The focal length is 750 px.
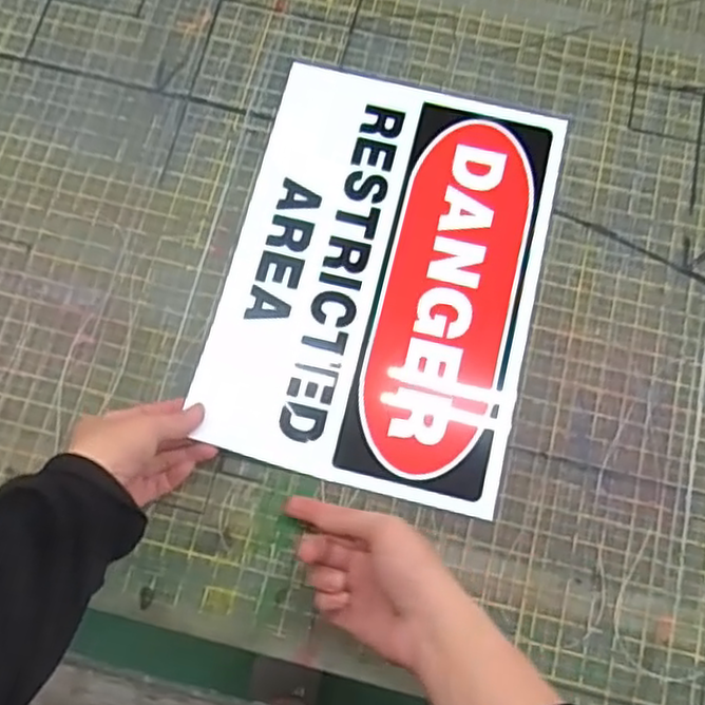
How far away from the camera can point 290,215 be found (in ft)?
2.097

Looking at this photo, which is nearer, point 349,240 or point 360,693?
point 349,240

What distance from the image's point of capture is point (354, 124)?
662 mm

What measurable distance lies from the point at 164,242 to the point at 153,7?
0.239 meters

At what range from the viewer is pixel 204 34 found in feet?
2.260

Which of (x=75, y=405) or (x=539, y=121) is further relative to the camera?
(x=539, y=121)

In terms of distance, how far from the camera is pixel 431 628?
0.437 meters

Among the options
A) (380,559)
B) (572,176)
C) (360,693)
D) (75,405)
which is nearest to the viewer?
(380,559)

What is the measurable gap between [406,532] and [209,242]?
0.993 feet

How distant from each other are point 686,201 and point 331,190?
0.306 meters

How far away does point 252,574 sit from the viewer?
1.835 feet

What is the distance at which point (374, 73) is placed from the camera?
679 millimetres

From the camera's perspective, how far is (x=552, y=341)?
23.99 inches

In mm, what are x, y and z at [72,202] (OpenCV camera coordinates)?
(-241, -130, 644)

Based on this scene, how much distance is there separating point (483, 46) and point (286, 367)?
0.350 metres

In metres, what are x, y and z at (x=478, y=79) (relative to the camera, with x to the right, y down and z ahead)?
(0.114, -0.247, 0.676)

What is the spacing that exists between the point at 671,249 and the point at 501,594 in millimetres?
319

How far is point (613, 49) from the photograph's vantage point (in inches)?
26.99

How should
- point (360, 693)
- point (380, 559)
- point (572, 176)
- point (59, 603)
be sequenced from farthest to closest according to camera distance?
1. point (360, 693)
2. point (572, 176)
3. point (380, 559)
4. point (59, 603)

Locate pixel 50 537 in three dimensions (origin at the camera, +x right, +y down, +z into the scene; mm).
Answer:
(-170, 104, 420)

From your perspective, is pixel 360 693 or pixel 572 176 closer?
pixel 572 176

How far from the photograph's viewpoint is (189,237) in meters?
0.633

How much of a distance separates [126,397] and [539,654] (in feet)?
1.216
